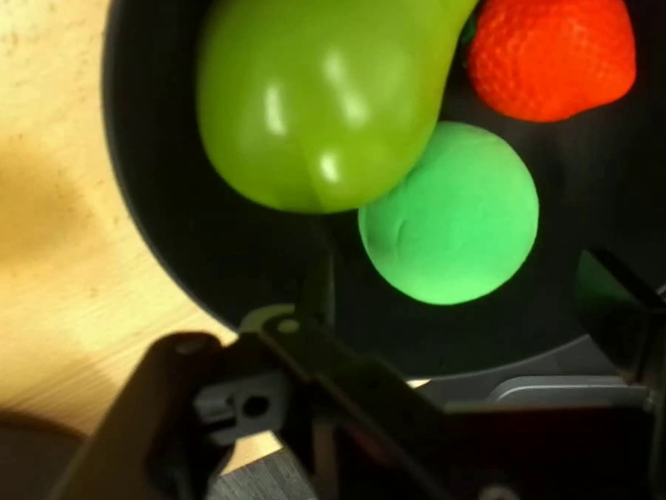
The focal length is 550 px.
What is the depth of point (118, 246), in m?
0.213
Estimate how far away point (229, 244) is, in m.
0.164
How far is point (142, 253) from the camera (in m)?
0.217
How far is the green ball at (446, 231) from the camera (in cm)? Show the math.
Real size ≈ 5.6 cm
Edges: (395, 288), (517, 154)
Size in the image = sqrt((517 - 395)^2 + (288 - 154)^2) = 181 px
Distance = focal length * real size / size in the image = 550 * 5.6 / 181 = 17.0 cm
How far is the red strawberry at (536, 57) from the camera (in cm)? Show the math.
Real size ≈ 4.5 cm
Edges: (465, 57), (635, 57)
Size in the image = 635 - 465 = 170 px
Distance = focal length * real size / size in the image = 550 * 4.5 / 170 = 14.6 cm
